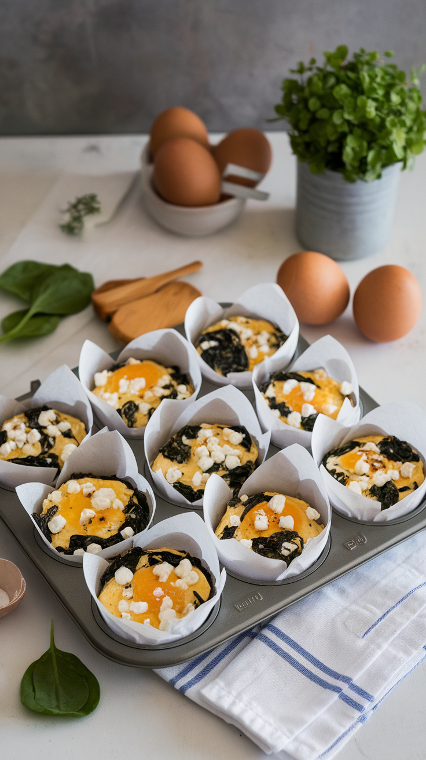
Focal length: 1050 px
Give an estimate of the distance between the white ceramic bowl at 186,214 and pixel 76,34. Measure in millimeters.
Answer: Just about 207 millimeters.
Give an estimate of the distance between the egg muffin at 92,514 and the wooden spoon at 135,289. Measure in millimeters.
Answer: Just about 245 millimeters.
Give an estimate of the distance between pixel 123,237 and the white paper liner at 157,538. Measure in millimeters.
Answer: Just about 353 millimeters.
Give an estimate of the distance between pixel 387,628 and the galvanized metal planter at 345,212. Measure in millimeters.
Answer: Just about 345 millimeters.
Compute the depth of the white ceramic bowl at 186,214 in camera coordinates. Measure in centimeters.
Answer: Depth: 87.9 centimeters.
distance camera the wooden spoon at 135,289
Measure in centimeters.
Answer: It's about 83.5 centimeters away.
